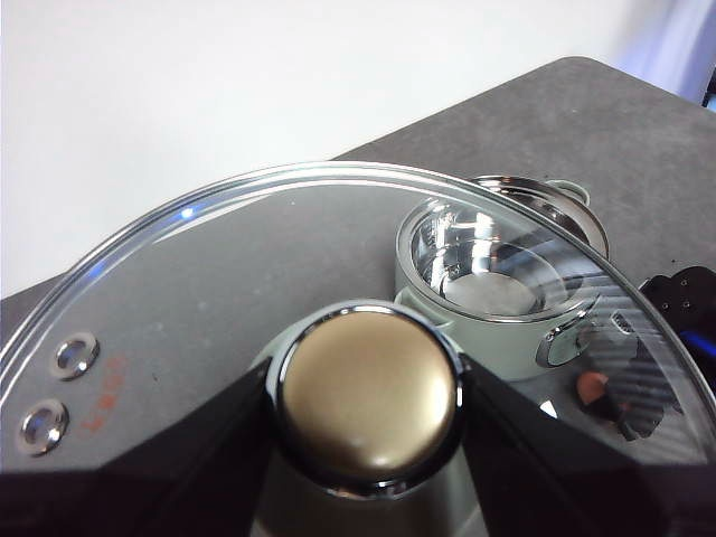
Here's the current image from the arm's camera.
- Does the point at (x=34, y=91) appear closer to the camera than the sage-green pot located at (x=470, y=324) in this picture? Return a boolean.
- false
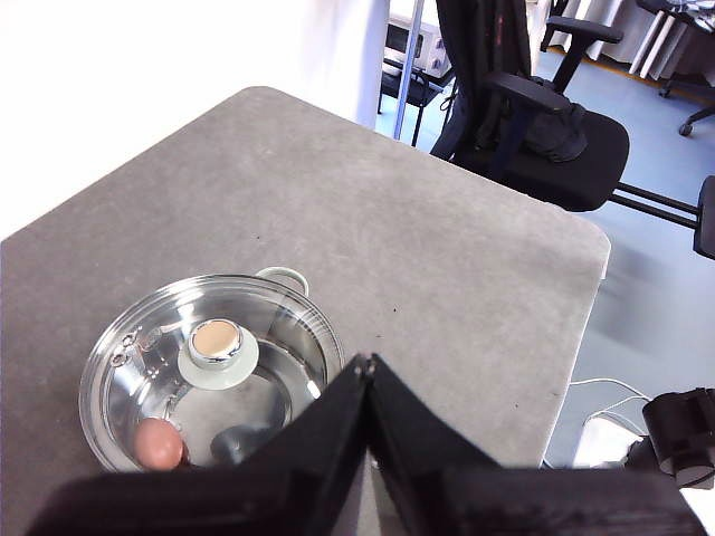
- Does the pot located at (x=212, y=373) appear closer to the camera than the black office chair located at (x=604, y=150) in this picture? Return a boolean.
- true
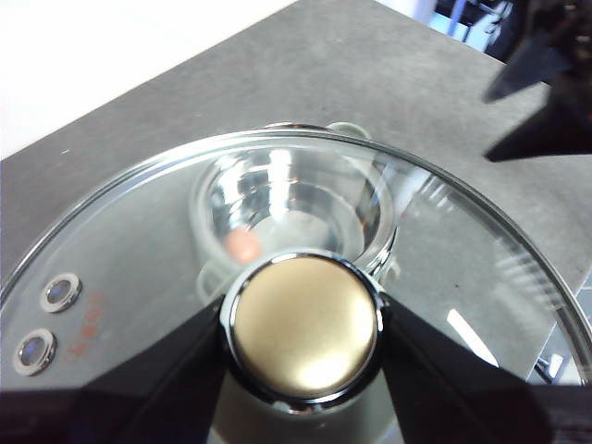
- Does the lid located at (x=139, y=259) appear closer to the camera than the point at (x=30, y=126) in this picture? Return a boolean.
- true
